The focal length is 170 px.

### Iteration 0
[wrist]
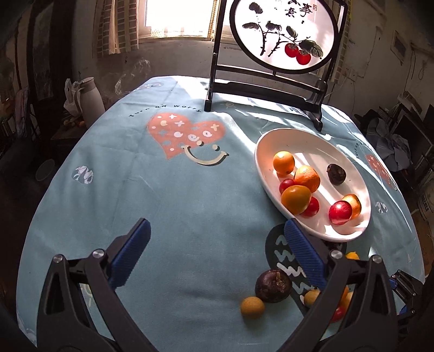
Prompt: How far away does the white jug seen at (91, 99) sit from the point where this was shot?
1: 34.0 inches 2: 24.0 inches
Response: 2

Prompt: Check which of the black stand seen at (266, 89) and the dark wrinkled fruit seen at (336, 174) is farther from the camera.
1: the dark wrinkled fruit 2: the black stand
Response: 2

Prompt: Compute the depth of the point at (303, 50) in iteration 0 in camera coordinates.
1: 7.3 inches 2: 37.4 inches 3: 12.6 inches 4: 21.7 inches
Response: 3


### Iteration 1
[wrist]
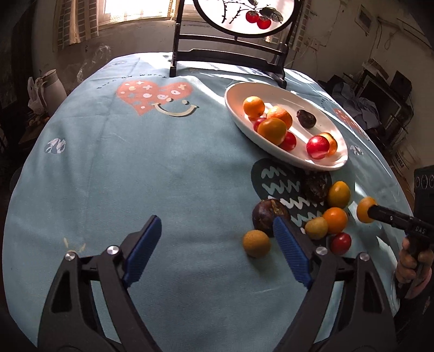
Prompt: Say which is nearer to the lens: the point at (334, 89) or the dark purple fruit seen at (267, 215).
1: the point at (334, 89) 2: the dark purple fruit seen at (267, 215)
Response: 2

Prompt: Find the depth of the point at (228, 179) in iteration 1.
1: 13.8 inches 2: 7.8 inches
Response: 2

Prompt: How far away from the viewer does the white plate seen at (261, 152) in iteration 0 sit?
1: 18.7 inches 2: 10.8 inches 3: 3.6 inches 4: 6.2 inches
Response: 2

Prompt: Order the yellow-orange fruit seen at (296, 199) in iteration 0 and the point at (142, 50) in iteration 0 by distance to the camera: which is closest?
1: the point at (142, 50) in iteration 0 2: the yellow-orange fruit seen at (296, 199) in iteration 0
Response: 2

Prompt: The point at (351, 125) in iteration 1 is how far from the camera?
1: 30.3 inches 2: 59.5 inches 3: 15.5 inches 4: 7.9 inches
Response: 3

